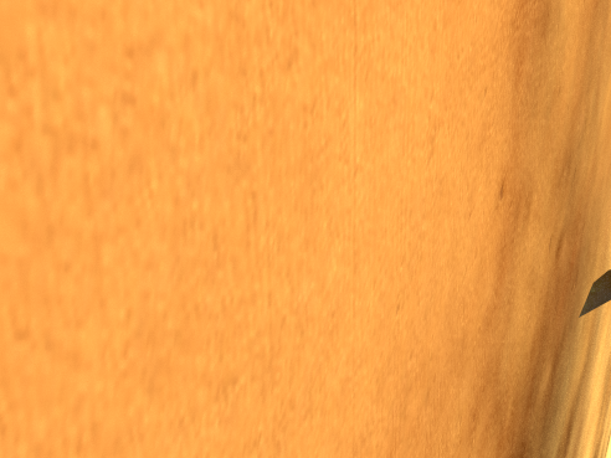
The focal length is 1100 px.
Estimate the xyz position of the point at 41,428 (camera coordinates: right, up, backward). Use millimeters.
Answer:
(-61, -46, -250)

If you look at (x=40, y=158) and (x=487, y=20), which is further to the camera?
(x=487, y=20)

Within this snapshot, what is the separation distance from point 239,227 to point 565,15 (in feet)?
2.12

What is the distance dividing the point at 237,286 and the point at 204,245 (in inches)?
1.3

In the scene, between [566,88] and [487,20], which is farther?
[566,88]

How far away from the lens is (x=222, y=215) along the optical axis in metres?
0.33

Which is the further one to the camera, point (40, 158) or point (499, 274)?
point (499, 274)

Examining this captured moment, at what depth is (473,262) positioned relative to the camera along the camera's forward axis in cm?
71

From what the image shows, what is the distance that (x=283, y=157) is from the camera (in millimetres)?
366

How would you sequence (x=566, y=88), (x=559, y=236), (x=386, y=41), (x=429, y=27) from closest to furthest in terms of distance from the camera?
(x=386, y=41)
(x=429, y=27)
(x=566, y=88)
(x=559, y=236)

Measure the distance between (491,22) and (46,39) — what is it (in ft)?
1.49

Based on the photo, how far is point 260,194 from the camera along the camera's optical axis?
0.35m

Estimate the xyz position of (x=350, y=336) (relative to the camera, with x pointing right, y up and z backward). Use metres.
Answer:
(0.02, -0.05, -0.48)

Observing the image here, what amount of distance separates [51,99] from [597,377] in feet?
6.33

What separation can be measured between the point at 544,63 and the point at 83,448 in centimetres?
66

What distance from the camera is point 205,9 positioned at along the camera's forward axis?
11.6 inches

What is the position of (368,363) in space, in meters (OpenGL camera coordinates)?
(0.03, -0.06, -0.51)

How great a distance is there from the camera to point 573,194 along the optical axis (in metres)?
1.18

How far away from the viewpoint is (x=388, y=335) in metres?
0.54

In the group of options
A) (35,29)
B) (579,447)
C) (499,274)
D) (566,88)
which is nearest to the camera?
(35,29)

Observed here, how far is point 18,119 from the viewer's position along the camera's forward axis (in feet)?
0.73

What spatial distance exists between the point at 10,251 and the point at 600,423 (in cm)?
228

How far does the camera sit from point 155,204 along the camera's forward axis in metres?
0.29
